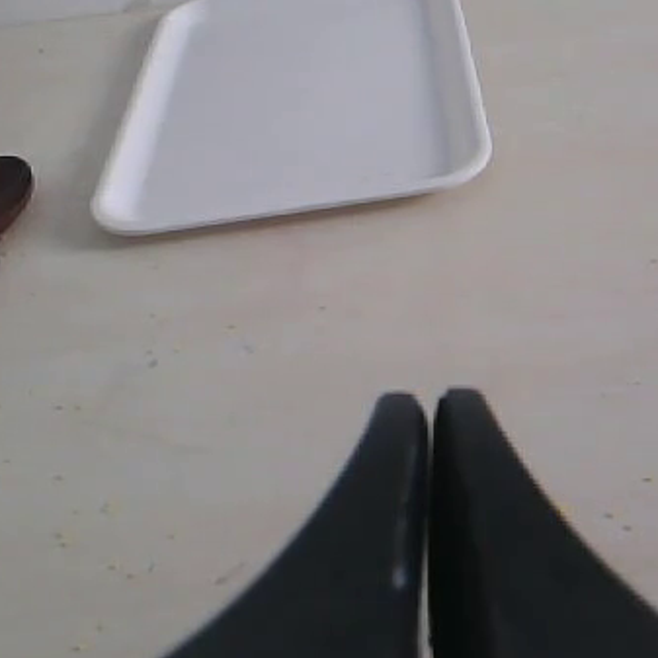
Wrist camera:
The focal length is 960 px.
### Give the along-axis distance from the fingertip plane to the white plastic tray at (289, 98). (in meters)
0.429 m

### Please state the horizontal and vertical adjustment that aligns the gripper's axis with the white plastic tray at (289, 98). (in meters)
0.077 m to the left, then 0.062 m down

